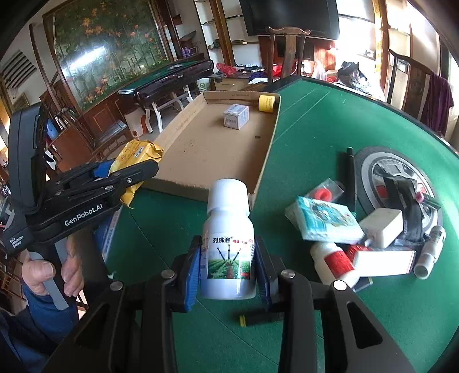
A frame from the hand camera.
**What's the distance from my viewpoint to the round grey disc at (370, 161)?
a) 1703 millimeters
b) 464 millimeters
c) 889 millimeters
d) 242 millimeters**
d) 242 millimeters

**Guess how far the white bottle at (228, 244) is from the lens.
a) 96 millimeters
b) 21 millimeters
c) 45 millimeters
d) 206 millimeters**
a) 96 millimeters

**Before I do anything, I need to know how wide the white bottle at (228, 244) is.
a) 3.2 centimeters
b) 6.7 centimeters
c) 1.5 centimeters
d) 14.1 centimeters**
a) 3.2 centimeters

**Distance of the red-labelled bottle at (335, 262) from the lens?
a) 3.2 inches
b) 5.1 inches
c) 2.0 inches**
b) 5.1 inches

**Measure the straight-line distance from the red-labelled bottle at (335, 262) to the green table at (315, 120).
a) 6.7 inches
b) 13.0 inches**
b) 13.0 inches

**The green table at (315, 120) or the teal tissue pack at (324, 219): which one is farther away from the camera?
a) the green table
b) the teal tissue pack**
a) the green table

